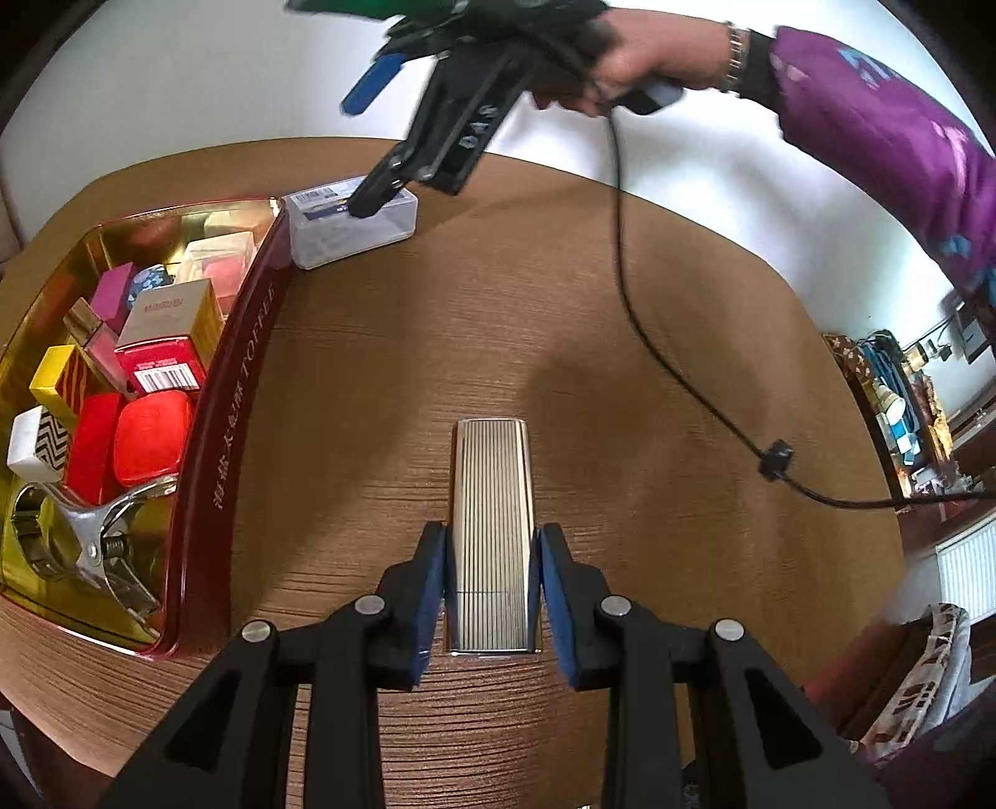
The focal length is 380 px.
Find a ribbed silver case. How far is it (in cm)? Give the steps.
Pixel: (491, 529)
Opposite edges: (449, 537), (534, 536)
Size in pixels = sqrt((534 - 449)^2 + (537 - 536)^2) = 85 px
True size ≈ 2.5 cm
Depth = focal length * true size / size in pixels = 380 * 2.5 / 85 = 11.2 cm
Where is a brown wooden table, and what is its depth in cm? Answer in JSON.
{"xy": [622, 348], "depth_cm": 24.8}
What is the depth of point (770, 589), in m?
0.18
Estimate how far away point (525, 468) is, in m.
0.12
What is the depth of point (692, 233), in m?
0.42
